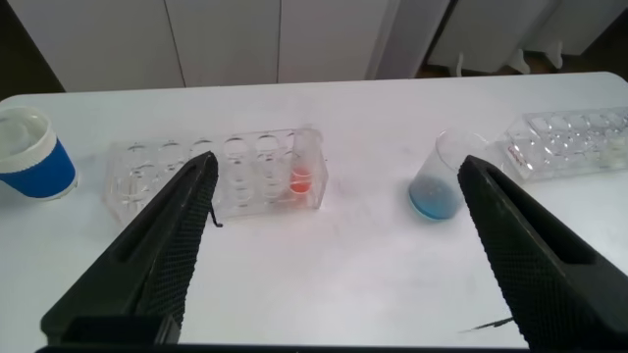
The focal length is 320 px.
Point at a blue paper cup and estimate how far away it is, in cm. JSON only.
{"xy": [35, 158], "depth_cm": 32.5}
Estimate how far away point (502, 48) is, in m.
1.654
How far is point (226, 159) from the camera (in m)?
0.366
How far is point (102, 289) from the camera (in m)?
0.066
